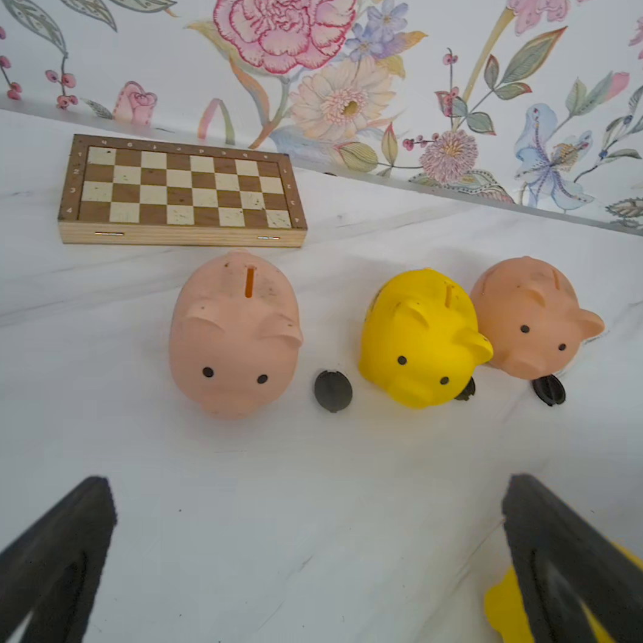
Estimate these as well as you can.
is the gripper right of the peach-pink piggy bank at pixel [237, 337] Yes.
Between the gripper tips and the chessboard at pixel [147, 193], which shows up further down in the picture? In the picture, the gripper tips appear further down.
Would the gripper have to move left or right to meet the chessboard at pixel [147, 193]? Looks like left.
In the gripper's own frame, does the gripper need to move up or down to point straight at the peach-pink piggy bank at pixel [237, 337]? Move down.
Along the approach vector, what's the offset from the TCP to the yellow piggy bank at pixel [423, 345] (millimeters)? I'd say 197 mm.
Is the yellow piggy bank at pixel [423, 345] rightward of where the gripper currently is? Yes.
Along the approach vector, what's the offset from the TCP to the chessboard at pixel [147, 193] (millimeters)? 336 mm forward.
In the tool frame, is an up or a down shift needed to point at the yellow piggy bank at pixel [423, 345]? Move down.
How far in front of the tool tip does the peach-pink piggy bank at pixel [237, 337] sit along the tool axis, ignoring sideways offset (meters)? 0.157 m more.
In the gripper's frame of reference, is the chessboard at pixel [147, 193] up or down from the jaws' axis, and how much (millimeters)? The gripper should go 34 mm down.
